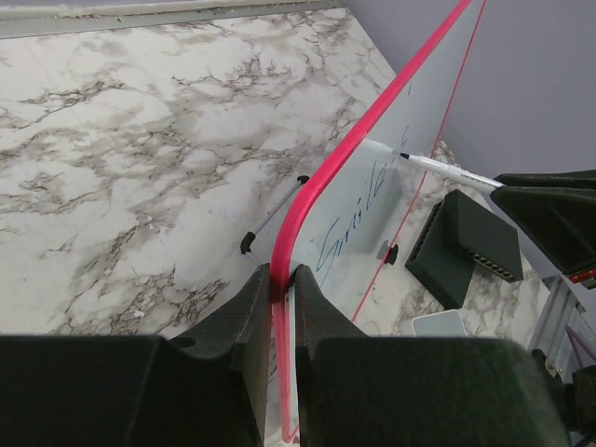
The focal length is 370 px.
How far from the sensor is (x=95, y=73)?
39.2 centimetres

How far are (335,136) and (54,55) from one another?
0.362 meters

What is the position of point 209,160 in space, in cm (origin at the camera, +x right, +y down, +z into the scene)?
(-10.6, -7.8, 42.5)

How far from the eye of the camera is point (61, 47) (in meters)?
0.384

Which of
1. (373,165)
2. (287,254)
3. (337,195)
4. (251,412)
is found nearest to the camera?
(251,412)

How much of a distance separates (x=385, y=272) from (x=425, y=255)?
69 millimetres

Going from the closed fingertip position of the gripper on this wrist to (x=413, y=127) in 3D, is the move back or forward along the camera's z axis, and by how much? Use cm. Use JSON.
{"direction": "forward", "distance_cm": 10.2}

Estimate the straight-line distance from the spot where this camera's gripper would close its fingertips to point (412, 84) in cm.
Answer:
13.0

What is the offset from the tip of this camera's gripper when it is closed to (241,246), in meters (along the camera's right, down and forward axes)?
(-0.058, 0.001, 0.252)

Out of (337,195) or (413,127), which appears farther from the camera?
(413,127)

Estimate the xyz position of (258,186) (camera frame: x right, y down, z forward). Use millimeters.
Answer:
(-52, -50, 446)

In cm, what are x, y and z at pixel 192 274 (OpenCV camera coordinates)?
(-10.9, 4.6, 36.4)

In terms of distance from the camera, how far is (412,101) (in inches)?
8.54

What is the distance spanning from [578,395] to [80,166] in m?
0.653

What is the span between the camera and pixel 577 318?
73.1cm

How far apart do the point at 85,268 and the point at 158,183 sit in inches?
4.39

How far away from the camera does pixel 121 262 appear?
0.334 m

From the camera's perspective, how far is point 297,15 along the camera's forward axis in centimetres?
63.3

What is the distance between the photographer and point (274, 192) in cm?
45.6

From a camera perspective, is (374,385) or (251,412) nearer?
(374,385)

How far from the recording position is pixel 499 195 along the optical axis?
256 mm

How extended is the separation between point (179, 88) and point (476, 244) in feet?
1.549

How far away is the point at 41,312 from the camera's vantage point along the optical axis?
0.290 metres

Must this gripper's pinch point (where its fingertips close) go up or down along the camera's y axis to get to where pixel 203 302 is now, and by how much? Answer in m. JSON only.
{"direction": "down", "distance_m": 0.054}

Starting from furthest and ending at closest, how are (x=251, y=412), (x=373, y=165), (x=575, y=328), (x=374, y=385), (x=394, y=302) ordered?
(x=575, y=328) > (x=394, y=302) > (x=373, y=165) > (x=251, y=412) > (x=374, y=385)

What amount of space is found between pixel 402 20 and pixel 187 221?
608 millimetres

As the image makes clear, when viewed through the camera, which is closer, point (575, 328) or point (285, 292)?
point (285, 292)
